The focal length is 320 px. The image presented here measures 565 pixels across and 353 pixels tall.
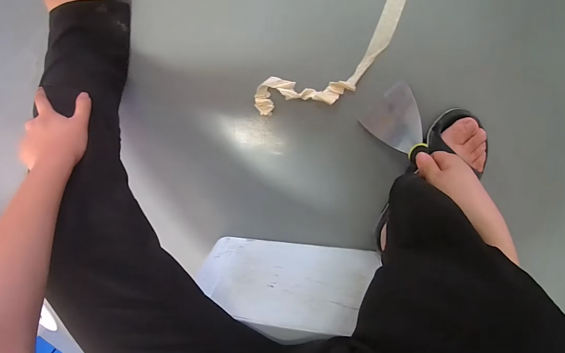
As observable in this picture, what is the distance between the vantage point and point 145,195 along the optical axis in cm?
58.6

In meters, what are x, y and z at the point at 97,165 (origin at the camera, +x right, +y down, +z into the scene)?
(-0.246, -0.019, 0.382)

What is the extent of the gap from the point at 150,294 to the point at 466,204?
15.55 inches

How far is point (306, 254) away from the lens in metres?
0.573

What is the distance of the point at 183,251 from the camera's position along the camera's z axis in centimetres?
62.3

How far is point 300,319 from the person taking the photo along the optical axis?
17.76 inches

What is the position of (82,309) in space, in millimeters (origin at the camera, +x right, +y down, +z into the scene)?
(-263, 180, 343)

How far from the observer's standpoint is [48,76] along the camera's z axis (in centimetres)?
39.2

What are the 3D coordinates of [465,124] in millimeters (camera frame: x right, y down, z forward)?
(273, -79, 409)

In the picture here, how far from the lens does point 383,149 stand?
47.7 centimetres

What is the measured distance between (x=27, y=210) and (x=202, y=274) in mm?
332

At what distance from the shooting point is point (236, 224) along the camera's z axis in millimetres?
589

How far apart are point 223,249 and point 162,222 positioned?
0.453ft

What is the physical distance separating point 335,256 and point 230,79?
1.170ft

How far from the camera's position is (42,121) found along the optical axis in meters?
0.357

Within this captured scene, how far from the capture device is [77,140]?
37.2cm
